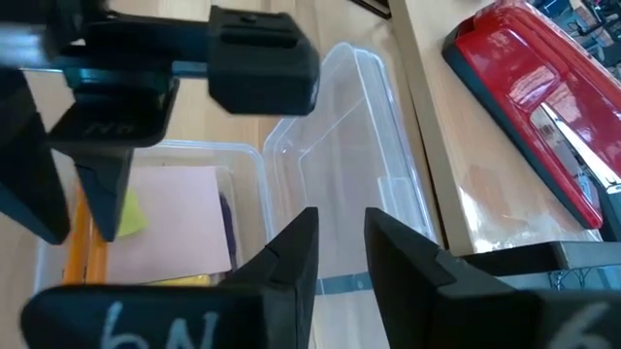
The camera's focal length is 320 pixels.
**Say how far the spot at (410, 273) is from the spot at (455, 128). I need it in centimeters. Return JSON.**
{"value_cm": 14.1}

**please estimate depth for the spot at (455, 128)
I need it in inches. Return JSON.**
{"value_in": 7.1}

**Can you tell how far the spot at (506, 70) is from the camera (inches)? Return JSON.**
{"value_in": 7.6}

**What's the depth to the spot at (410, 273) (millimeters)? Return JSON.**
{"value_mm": 65}

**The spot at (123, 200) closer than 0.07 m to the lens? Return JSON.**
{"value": false}

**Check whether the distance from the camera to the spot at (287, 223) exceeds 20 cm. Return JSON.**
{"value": true}

